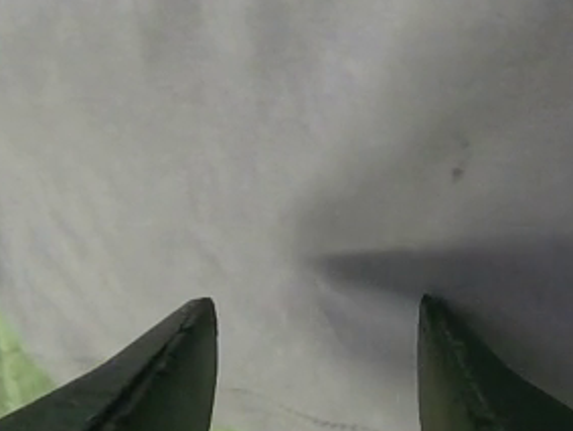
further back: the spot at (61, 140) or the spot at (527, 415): spot at (61, 140)
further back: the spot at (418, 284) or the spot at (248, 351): spot at (248, 351)
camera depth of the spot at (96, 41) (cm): 17.0
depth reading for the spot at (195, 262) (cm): 19.0
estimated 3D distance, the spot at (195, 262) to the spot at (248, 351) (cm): 2.5
